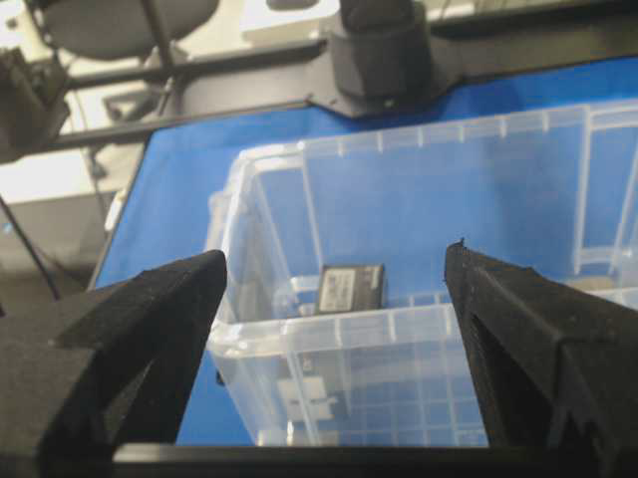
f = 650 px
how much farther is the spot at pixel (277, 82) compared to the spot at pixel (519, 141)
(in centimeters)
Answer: 38.3 cm
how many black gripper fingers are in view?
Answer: There are two black gripper fingers in view.
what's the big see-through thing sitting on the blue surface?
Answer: It's a clear open-topped storage bin.
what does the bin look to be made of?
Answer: It looks like clear plastic.
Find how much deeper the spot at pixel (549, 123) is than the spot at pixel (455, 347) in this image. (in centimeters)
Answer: 10.6 cm
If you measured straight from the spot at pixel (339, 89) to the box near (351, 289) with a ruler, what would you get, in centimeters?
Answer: 34.8 cm
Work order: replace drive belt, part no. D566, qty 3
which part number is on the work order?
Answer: The part number is D566.
